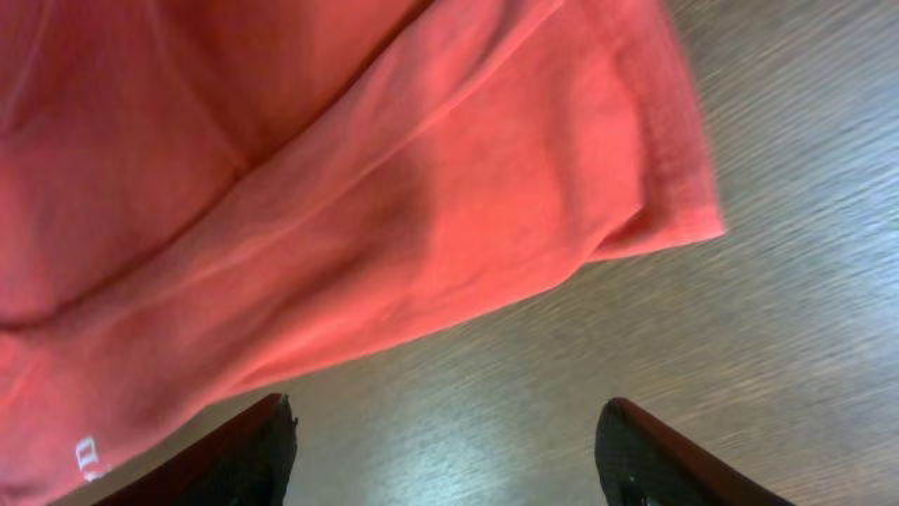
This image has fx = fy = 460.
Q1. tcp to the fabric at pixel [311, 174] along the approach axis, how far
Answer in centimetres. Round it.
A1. 14

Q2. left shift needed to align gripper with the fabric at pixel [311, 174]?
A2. yes

